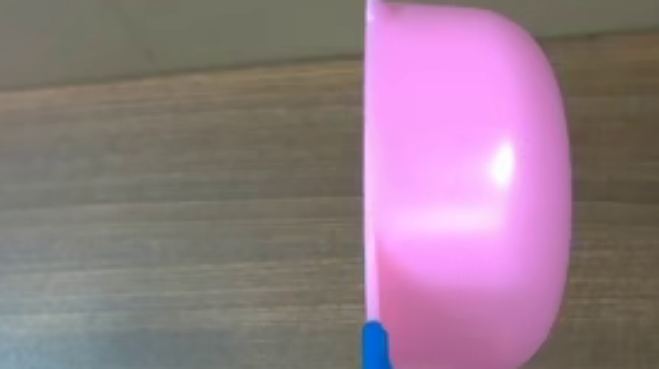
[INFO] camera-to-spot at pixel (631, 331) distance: 368 mm
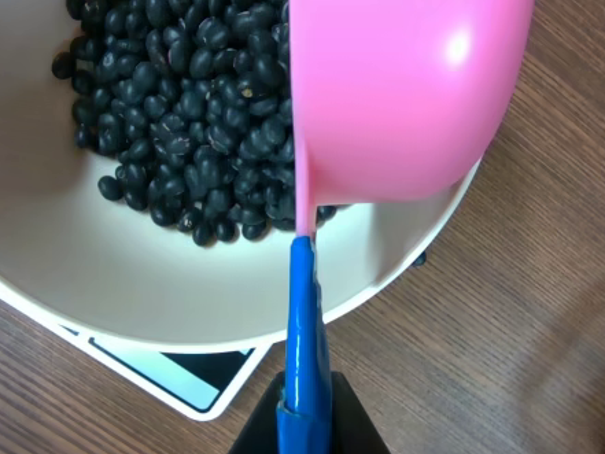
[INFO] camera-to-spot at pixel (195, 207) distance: 178 mm
